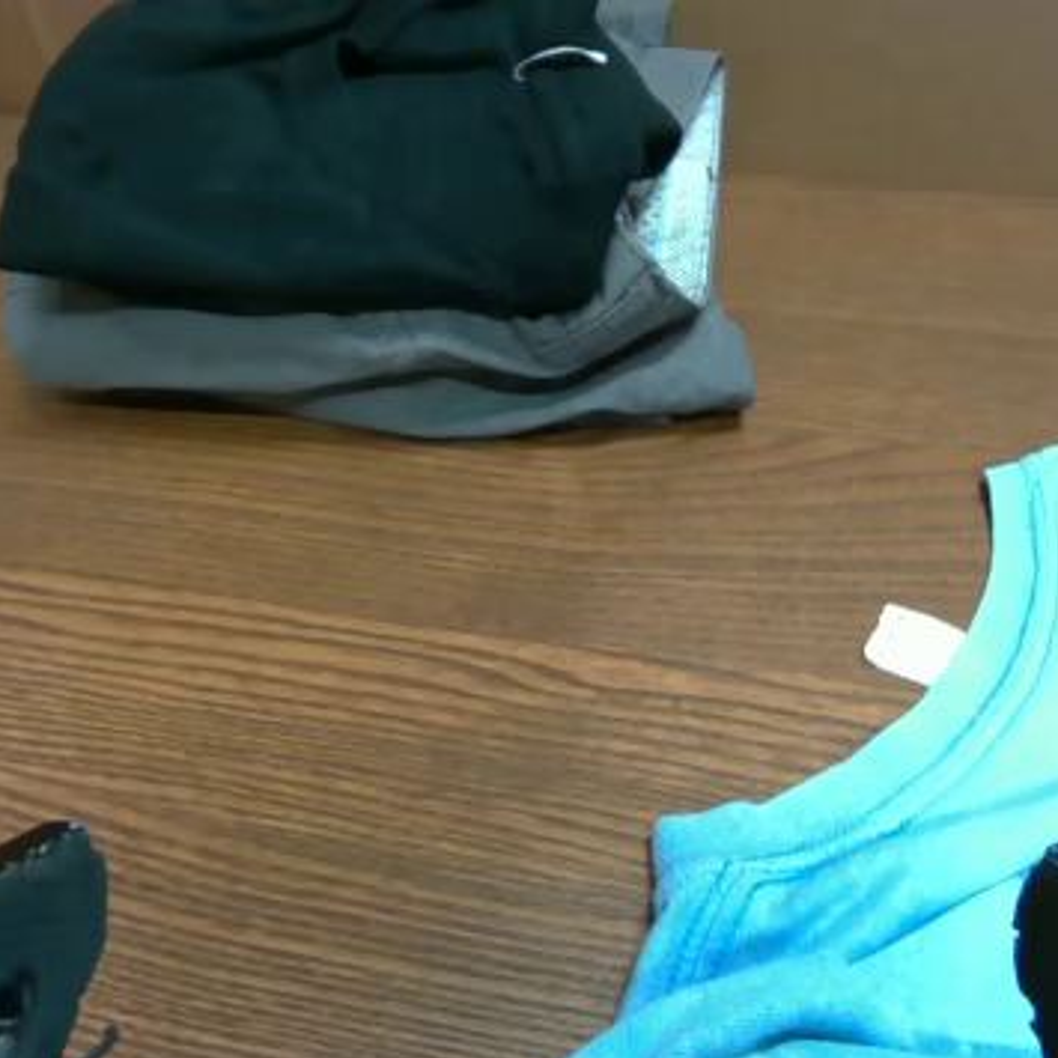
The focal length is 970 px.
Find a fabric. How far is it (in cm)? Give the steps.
Location: (299, 159)
Edge pixels: (19, 157), (669, 157)
Span in pixels = 669 − 19 = 650 px
True span ≈ 21.7 cm
Depth = focal length × true span / span in pixels = 970 × 21.7 / 650 = 32.4 cm
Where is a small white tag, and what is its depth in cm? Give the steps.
Location: (913, 642)
Edge pixels: (877, 628), (949, 664)
Span in pixels = √((949 − 877)² + (664 − 628)²) = 80 px
True span ≈ 2.2 cm
Depth = focal length × true span / span in pixels = 970 × 2.2 / 80 = 26.7 cm
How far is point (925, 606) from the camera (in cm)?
29.3
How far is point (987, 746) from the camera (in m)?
0.254
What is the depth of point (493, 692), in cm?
26.7
